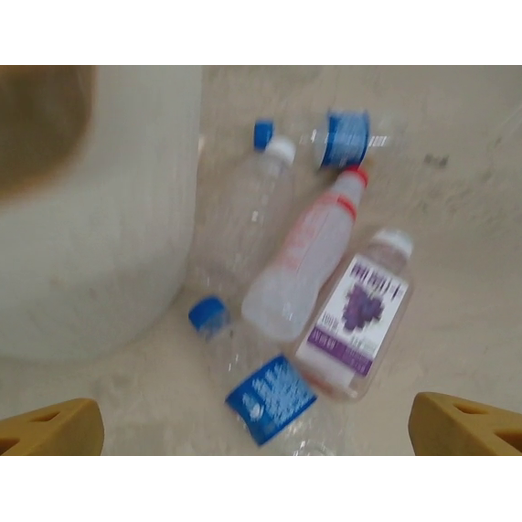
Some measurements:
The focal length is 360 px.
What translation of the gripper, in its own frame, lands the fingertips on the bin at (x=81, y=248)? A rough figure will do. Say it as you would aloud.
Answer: seventy-two millimetres left, then twenty millimetres up, then sixty-nine millimetres forward
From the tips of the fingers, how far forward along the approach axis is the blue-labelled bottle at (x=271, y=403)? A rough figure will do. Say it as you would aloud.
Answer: one hundred ten millimetres
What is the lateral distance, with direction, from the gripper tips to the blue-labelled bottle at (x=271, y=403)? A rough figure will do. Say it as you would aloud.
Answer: twelve millimetres right
